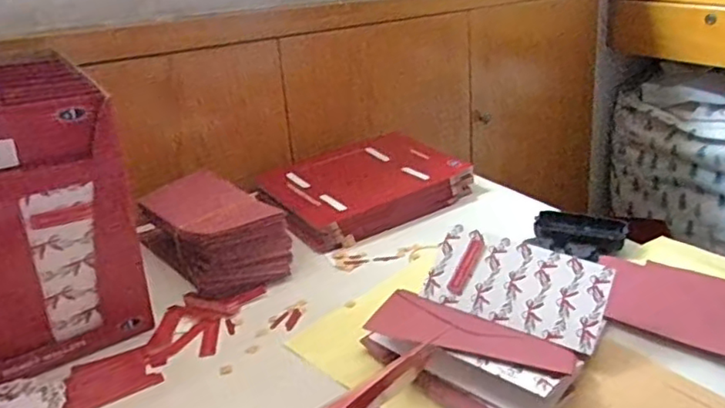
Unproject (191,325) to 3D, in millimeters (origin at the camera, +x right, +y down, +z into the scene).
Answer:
(-165, 118, 654)

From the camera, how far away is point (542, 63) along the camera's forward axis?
4.552ft

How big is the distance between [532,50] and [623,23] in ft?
0.831

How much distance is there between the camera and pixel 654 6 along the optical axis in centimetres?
130.2

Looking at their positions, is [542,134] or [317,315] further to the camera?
[542,134]

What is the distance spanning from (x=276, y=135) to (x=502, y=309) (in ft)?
1.632

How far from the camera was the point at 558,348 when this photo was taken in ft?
1.741

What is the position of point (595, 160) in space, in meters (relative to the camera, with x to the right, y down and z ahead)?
(0.615, -0.114, 1.523)

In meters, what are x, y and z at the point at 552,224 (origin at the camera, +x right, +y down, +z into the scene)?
(0.241, 0.027, 0.745)

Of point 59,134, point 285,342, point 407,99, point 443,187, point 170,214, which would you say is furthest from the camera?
point 407,99

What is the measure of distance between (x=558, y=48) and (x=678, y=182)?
0.440 metres

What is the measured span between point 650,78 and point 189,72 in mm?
1105

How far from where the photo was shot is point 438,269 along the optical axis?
0.619 meters

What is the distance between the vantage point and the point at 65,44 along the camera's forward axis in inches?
30.74

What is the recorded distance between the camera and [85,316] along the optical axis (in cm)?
62.1

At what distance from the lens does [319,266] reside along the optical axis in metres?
0.741

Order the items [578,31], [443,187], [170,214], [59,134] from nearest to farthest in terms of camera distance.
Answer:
[59,134] < [170,214] < [443,187] < [578,31]

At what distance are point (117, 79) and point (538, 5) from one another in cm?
89.8

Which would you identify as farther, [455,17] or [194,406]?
[455,17]

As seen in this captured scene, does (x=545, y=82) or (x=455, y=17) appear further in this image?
(x=545, y=82)

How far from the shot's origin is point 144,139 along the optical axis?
857mm

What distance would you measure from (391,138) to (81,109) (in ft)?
1.743

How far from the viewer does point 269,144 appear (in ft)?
3.096
